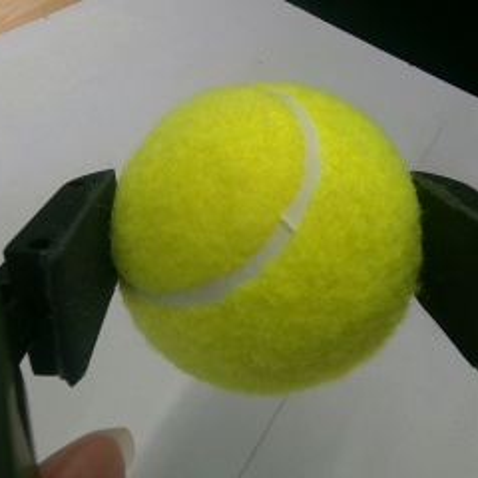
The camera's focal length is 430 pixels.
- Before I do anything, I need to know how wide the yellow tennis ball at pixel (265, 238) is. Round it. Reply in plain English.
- My estimate is 7 cm.
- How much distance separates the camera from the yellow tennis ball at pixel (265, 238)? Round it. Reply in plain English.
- About 8 cm from the camera.
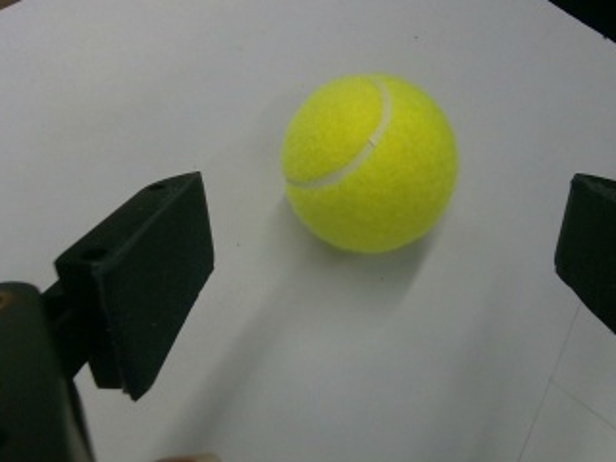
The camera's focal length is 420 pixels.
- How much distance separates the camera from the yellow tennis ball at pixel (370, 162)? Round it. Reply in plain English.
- About 13 cm from the camera.
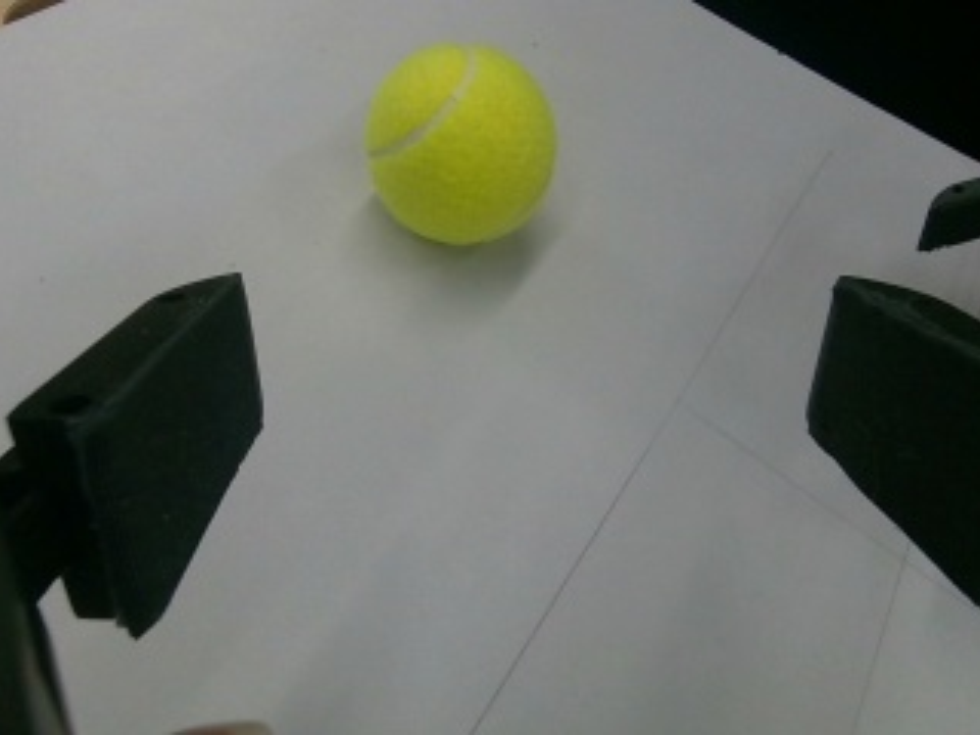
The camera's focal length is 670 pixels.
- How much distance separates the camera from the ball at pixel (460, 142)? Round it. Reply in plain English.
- About 20 cm from the camera.
